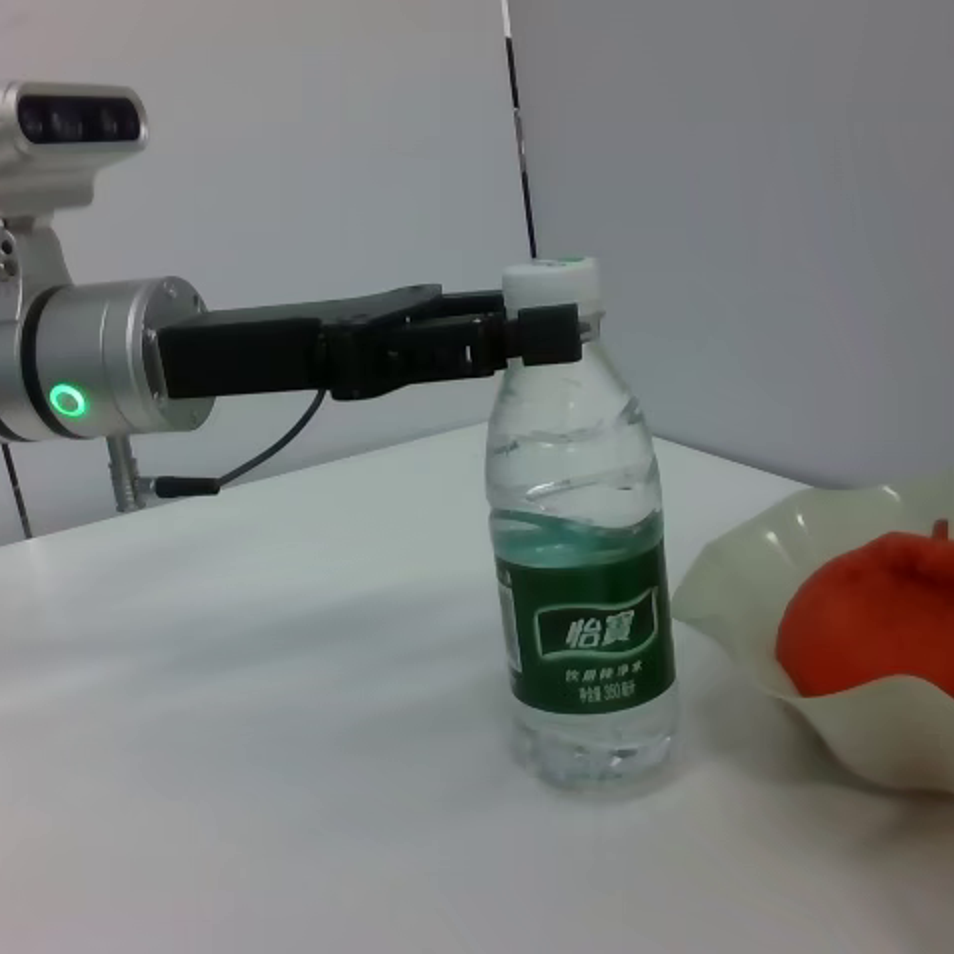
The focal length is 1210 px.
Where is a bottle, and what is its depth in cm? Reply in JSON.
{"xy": [575, 479], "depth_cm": 38.5}
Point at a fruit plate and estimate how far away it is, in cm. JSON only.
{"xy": [899, 733], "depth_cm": 36.9}
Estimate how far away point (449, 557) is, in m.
0.68
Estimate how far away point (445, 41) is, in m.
0.86
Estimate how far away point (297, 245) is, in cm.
86.3
